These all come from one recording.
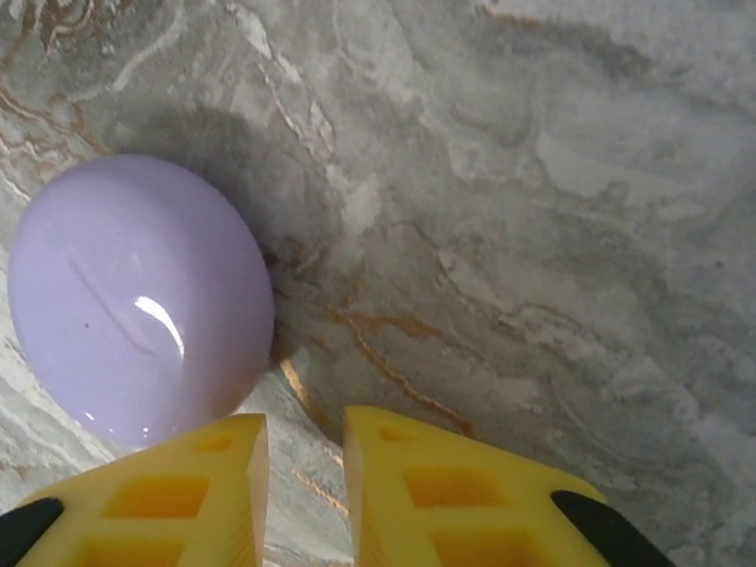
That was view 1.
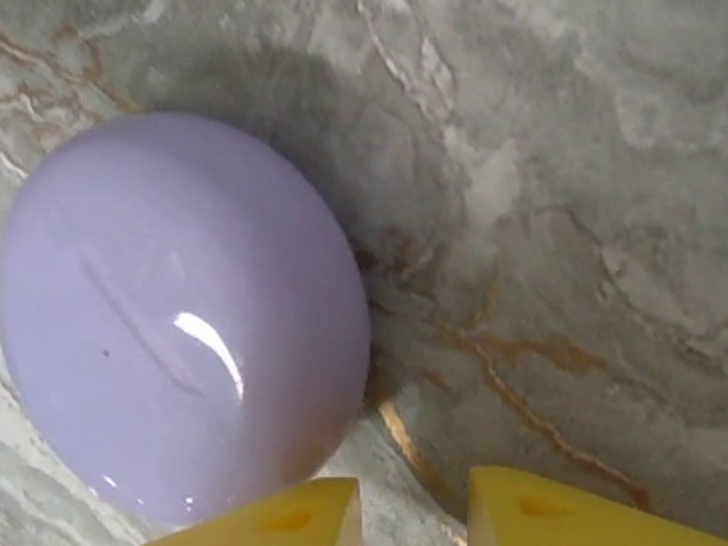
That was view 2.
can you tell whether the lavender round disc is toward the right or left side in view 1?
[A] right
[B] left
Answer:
B
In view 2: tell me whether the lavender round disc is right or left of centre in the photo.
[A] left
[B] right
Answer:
A
